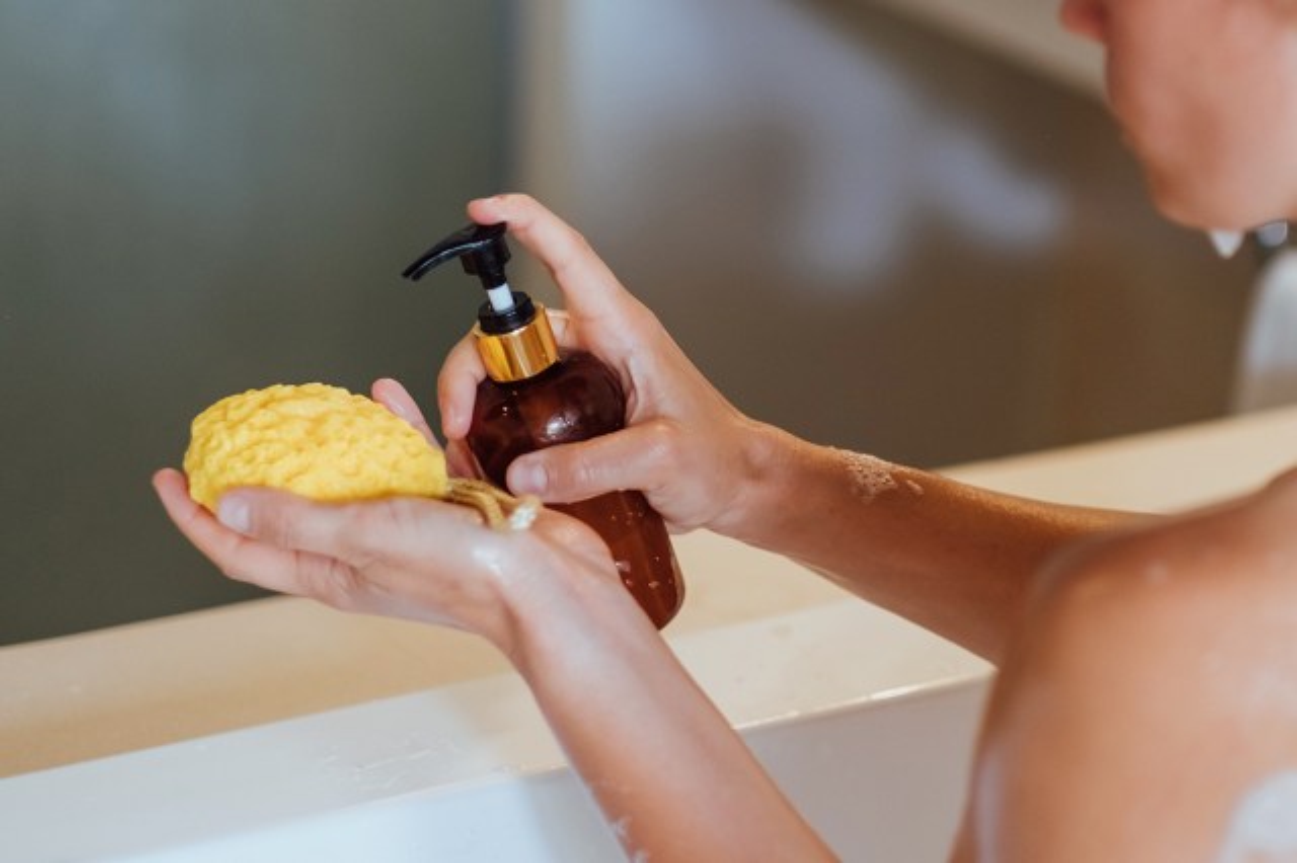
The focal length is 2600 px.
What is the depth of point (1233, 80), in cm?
82.2
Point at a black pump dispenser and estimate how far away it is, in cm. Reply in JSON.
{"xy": [554, 412], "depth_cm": 101.2}
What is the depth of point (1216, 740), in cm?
78.8
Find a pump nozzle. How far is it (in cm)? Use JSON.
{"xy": [501, 308], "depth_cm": 100.0}
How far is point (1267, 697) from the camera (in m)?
0.788
